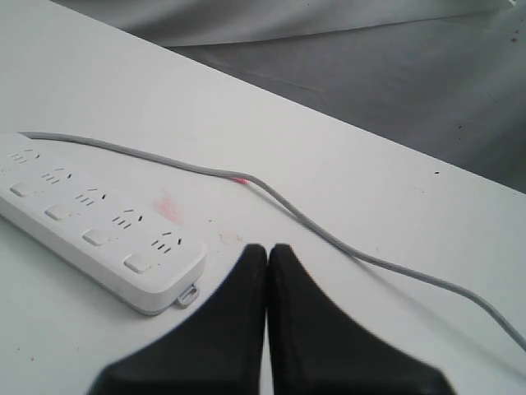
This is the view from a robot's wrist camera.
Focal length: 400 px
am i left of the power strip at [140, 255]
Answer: No
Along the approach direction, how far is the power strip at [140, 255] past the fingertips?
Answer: 16.7 cm
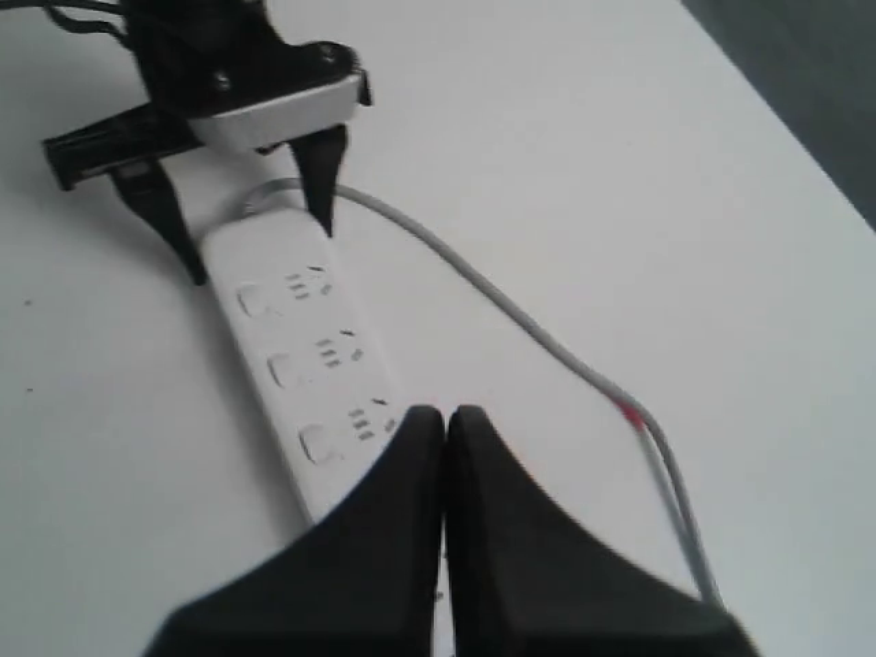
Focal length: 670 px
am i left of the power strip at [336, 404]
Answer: No
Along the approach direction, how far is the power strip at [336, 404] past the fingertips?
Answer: 21.5 cm
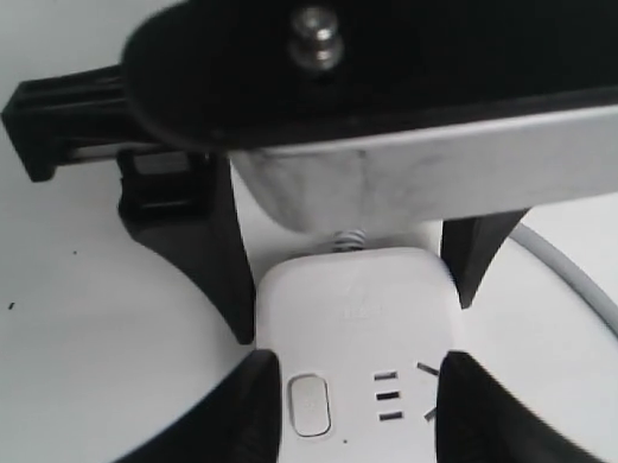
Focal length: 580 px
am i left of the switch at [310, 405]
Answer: No
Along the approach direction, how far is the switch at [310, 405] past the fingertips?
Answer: 5.8 cm
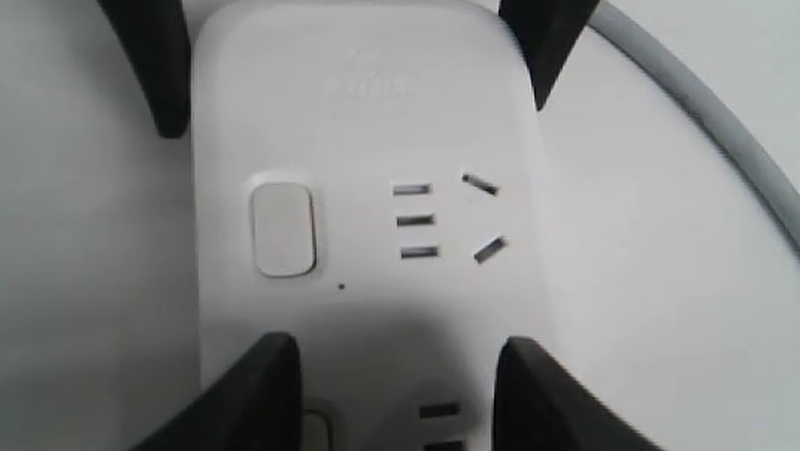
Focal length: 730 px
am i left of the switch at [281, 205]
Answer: No
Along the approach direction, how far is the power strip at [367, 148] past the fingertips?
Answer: 3.8 cm
